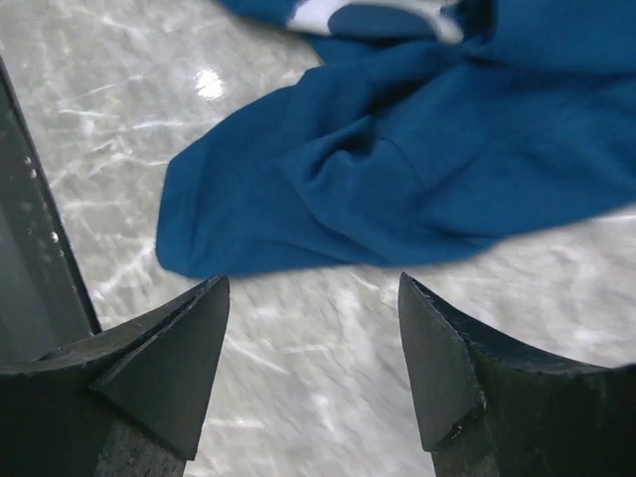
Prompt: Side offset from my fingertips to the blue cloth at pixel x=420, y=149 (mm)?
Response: Roughly 52 millimetres to the right.

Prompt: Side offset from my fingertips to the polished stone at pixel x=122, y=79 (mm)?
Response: Roughly 146 millimetres to the left.

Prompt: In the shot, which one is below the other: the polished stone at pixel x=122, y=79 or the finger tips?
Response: In the shot, the finger tips are below the polished stone at pixel x=122, y=79.

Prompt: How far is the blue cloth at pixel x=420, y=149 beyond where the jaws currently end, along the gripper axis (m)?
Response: Approximately 0.077 metres.

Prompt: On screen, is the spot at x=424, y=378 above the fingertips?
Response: No.

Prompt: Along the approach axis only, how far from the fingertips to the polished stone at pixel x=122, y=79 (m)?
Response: Something like 0.188 metres.

